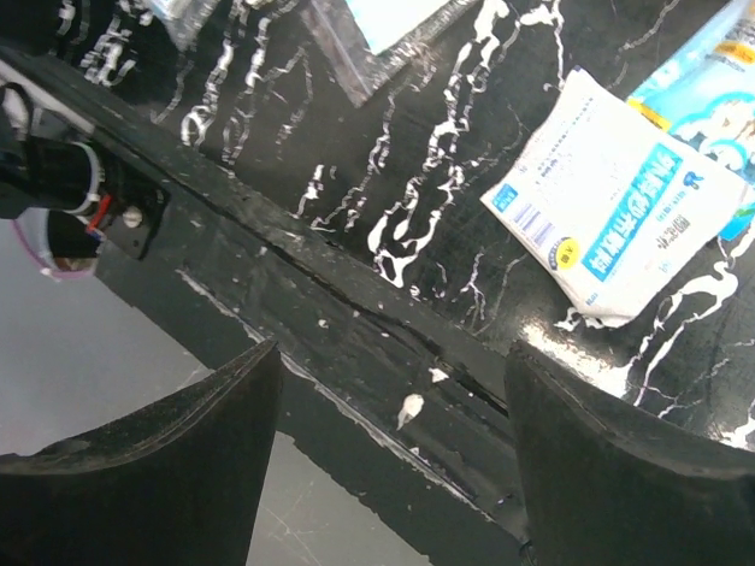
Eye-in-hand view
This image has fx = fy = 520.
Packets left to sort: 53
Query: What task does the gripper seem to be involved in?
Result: Picking up or sorting packets
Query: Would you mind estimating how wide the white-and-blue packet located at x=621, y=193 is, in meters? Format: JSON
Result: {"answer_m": 0.105}
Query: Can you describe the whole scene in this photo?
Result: A dark, marble-patterned surface with pale veins has several flat packets lying on it, including a white one with blue printing. Its worn dark edge runs diagonally across the view, with a grey floor below. Two dark gripper fingers reach in from the bottom, and a dark cylindrical device is at the left.
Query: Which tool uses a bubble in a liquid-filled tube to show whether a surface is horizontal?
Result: A spirit level uses a bubble to show whether a surface is horizontal.
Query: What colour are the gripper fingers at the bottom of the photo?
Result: The gripper fingers are black.
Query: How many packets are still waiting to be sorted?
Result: 53 packets
